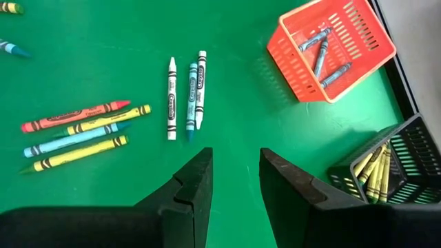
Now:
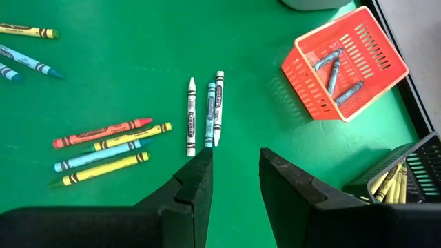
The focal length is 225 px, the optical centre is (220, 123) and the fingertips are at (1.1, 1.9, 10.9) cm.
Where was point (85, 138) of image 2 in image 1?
[57, 122]
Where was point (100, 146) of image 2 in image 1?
[74, 130]
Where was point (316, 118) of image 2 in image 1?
[302, 100]
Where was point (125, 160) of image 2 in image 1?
[102, 144]
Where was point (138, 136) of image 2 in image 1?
[115, 119]
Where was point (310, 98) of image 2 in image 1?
[296, 80]
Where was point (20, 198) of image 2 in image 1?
out of view
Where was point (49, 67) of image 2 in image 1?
[13, 45]
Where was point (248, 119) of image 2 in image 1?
[232, 101]
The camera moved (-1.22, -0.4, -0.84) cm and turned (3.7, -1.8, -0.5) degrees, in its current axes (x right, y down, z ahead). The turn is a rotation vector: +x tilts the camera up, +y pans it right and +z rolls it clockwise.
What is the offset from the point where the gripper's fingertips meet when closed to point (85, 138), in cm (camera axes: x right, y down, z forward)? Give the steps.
In image 1: (57, 122)
Lens distortion: small
Corrected for the turn = (57, 122) rotated by (-3.7, 1.8, 0.5) degrees = (67, 135)
Shift in x = 67 - 85 = -18 px
Pixels from centre = 67 - 220 = -153 px
Depth = (focal length * move right - pixels from centre * move ahead) / shift = (225 * (-1.22) - (-153) * (-0.84)) / (-18) = (-274.5 - 128.52) / (-18) = -403.02 / (-18) = 22.4 cm
Right of the camera = (x - centre x) * depth / focal length = (85 - 220) * 22.4 / 225 = -13.4 cm
Down from the camera = (y - centre y) * depth / focal length = (138 - 123) * 22.4 / 225 = 1.5 cm
Offset = (right, down, depth) - fingertips = (-13.4, 1.5, 22.4) - (1.1, 1.9, 10.9) = (-14.5, -0.4, 11.5) cm
Between the fingers? no
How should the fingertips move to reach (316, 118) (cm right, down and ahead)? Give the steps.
In image 1: (302, 100)
Lens distortion: small
Corrected for the turn = (302, 100) rotated by (-3.7, 1.8, 0.5) degrees = (310, 115)
Shift in x = 310 - 316 = -6 px, too small to triangulate
Depth by eye ≈ 30.0 cm
Right of the camera = (x - centre x) * depth / focal length = (316 - 220) * 30.0 / 225 = 12.8 cm
Down from the camera = (y - centre y) * depth / focal length = (118 - 123) * 30.0 / 225 = -0.7 cm
Offset = (right, down, depth) - fingertips = (12.8, -0.7, 30.0) - (1.1, 1.9, 10.9) = (11.7, -2.6, 19.1) cm
Between the fingers? no
